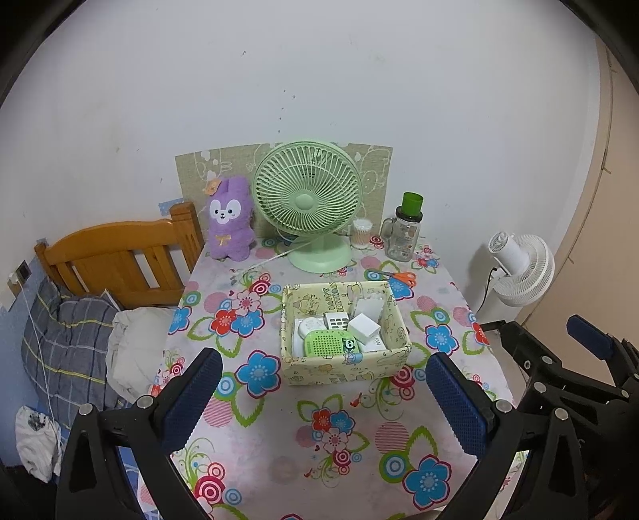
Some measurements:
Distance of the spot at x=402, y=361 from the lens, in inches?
14.6 inches
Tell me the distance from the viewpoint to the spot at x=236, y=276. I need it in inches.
23.7 inches
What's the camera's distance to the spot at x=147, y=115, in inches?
16.5 inches
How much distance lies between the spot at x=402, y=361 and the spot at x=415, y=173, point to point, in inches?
21.3 inches
